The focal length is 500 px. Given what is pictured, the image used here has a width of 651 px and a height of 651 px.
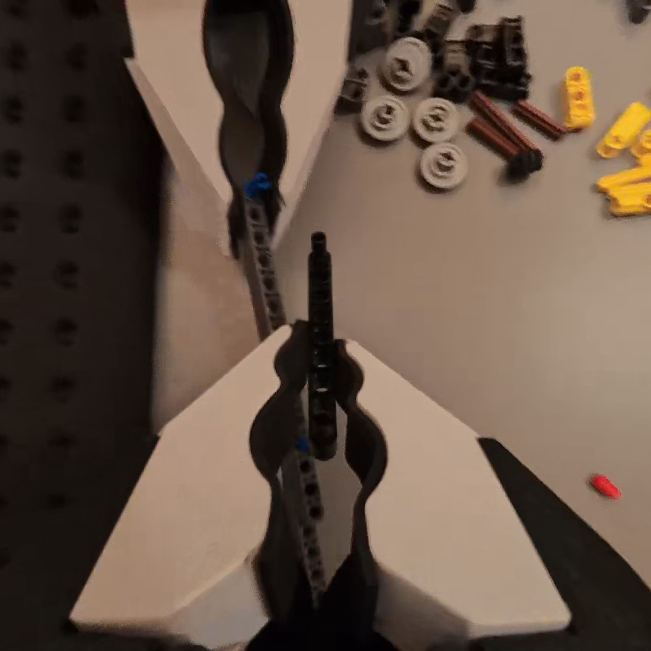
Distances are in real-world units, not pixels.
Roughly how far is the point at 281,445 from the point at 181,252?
135mm

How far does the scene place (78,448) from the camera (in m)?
0.18

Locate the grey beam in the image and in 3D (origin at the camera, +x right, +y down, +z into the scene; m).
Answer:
[266,276], at (-0.020, -0.015, 0.172)

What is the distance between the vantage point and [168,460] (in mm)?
87

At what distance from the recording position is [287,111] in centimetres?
16.3

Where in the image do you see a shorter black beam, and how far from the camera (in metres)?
(321,308), 0.150 metres

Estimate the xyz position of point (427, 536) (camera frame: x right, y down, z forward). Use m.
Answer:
(0.016, 0.032, 0.072)

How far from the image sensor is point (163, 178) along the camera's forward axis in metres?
0.22

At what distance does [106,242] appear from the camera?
0.20m

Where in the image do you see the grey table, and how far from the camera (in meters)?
(535,346), 0.202 meters

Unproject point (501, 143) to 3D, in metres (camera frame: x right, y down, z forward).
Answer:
(0.072, -0.071, 0.215)

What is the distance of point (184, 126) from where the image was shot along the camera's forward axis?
0.15m

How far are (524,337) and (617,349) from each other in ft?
0.12

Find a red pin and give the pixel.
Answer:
(605,486)

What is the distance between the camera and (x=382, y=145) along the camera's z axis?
0.726 feet

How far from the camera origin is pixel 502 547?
0.07m
